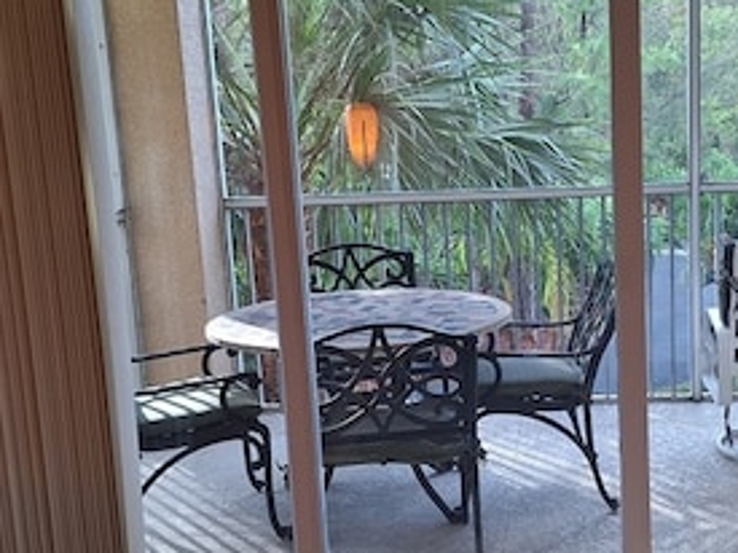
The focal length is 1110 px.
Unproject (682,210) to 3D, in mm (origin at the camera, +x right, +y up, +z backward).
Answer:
(905, 191, -3116)

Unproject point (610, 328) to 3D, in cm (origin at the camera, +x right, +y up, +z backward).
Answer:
(61, -13, -274)

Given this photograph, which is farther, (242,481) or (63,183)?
(242,481)

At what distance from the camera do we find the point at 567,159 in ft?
8.94

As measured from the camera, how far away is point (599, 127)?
8.55 feet

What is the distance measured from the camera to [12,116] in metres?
2.55

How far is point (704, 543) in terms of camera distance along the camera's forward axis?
3.10m

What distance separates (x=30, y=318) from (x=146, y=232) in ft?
2.08

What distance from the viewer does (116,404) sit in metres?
2.61

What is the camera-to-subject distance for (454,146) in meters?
2.83

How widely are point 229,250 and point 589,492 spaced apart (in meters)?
1.26

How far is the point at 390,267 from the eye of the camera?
3.02 meters

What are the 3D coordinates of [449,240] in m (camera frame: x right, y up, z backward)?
(0.22, 0.10, -2.96)

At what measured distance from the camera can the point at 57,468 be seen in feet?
8.70

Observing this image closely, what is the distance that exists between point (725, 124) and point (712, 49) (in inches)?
8.3

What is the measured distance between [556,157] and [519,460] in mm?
987

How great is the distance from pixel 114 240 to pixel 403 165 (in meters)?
0.72

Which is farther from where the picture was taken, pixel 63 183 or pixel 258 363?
pixel 258 363

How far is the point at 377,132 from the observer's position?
111 inches

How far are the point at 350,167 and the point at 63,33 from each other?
2.38 ft
